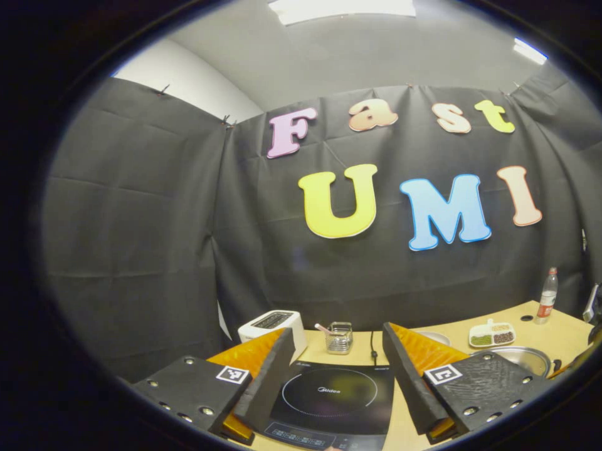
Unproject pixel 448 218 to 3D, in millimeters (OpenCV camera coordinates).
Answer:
(589, -34, 648)

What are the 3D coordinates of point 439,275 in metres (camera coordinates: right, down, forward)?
(0.538, 0.227, 0.629)

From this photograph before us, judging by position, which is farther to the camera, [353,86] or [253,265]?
[353,86]

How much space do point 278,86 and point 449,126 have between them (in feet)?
6.96

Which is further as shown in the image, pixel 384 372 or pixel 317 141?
pixel 317 141

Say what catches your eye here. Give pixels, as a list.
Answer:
- cooktop (328, 401)

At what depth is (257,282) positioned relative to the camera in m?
0.92

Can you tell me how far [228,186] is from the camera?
105.4 cm

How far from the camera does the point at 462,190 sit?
0.63m

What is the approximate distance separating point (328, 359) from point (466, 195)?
35.75 inches

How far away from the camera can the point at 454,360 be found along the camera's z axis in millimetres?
61

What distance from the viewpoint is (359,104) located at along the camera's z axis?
0.89 metres

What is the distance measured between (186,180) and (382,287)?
1.13 meters

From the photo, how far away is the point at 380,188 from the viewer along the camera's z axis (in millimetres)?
779

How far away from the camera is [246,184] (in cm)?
103.4

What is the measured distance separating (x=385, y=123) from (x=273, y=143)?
620 millimetres

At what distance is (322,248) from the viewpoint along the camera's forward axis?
82.6cm

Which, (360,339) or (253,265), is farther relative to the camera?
(253,265)
